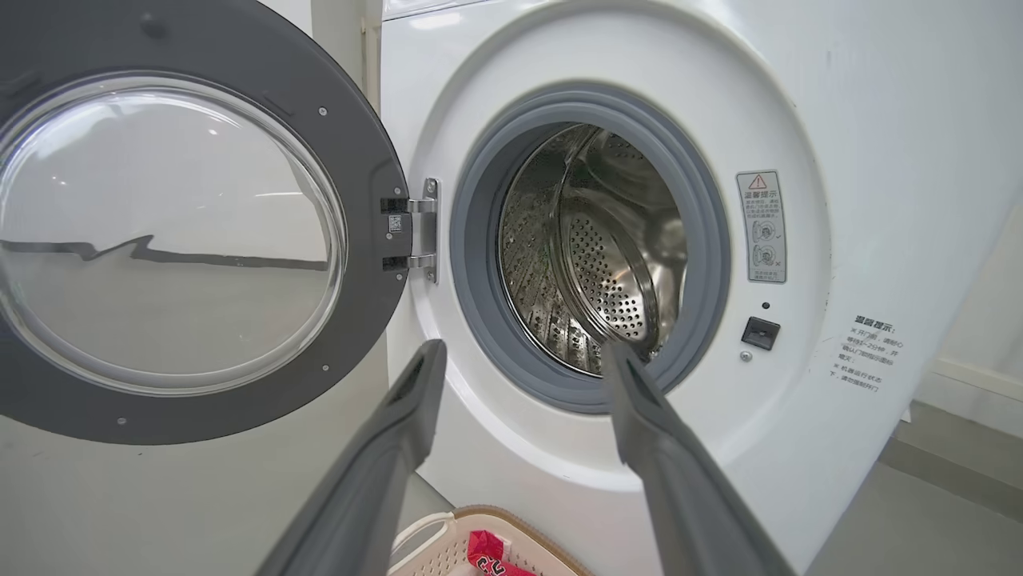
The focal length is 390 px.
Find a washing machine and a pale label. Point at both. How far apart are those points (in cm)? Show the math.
Washing machine: at (800, 96), depth: about 24.1 cm
Pale label: at (760, 226), depth: about 28.4 cm
Gap across the image: about 7.8 cm
Depth gap = 28.4 - 24.1 = 4.3 cm
Straight-line distance = sqrt(gap across the image^2 + depth gap^2) = sqrt(7.8^2 + 4.3^2) = 8.9 cm
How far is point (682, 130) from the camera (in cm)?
30.7
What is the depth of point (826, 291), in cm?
25.2
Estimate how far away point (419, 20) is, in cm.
46.5
